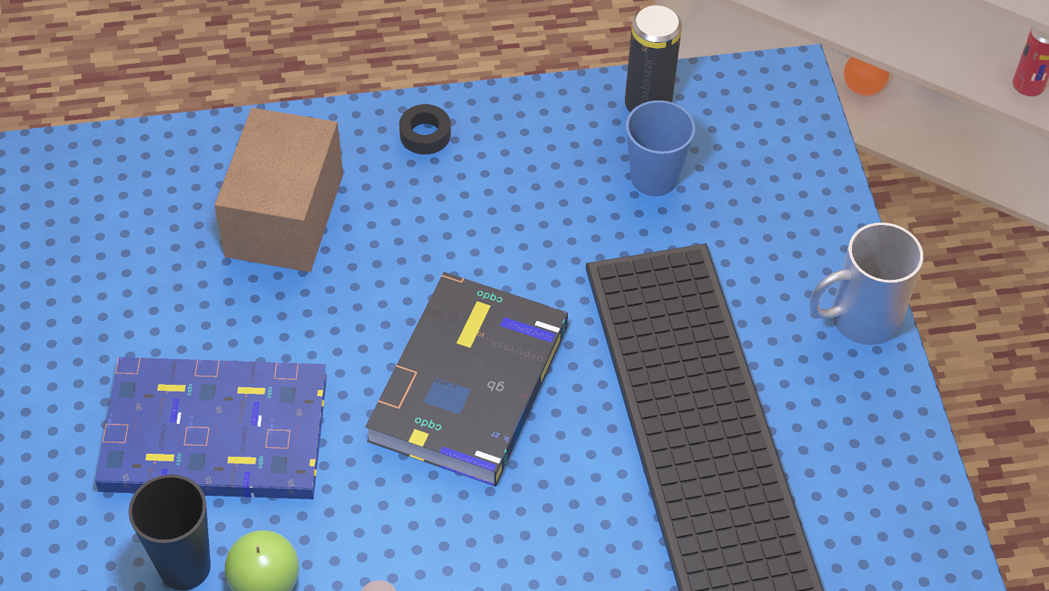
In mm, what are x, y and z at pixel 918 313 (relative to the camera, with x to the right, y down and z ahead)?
(652, 30, 3020)

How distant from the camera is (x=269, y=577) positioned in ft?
5.382

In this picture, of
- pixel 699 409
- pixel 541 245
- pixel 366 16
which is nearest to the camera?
pixel 699 409

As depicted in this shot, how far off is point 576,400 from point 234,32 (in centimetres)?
174.6

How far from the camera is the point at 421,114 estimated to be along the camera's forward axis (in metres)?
2.006

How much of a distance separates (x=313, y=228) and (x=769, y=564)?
576 millimetres

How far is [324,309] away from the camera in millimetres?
1875

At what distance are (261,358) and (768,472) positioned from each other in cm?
51.8

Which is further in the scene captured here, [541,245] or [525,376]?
[541,245]

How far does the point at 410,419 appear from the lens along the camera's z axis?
1.767m

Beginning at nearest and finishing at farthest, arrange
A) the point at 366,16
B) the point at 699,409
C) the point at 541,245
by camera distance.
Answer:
the point at 699,409 < the point at 541,245 < the point at 366,16

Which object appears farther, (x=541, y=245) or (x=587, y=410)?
(x=541, y=245)

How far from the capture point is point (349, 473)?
1765 mm

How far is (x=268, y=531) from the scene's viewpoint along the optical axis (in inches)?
65.79

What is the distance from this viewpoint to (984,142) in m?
3.215

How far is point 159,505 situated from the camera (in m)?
1.655

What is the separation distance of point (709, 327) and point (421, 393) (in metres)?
0.304

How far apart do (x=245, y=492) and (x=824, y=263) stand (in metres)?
0.648

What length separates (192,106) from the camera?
325.1 cm

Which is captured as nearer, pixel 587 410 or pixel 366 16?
pixel 587 410

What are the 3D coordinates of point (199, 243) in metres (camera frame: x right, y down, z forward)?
(-0.342, -0.055, 1.920)

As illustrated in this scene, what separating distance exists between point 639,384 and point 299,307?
0.360 metres

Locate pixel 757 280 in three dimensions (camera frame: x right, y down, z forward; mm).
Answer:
(243, -15, 1905)
